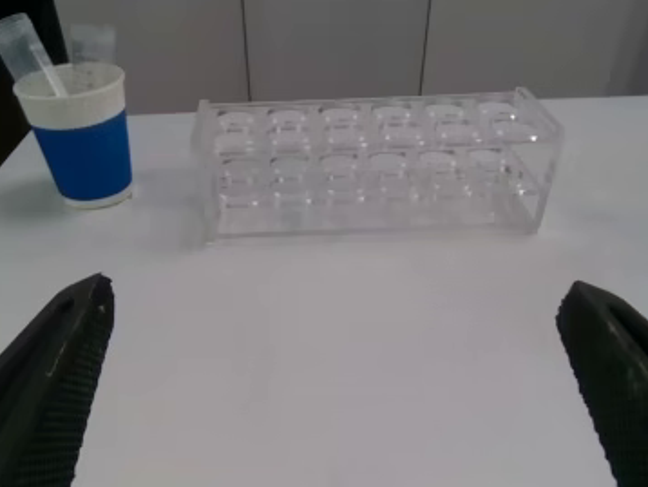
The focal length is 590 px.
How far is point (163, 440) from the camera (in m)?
0.286
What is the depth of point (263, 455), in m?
0.277
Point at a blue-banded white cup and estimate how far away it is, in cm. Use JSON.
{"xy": [76, 120], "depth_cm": 40.6}
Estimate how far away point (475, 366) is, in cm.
31.5
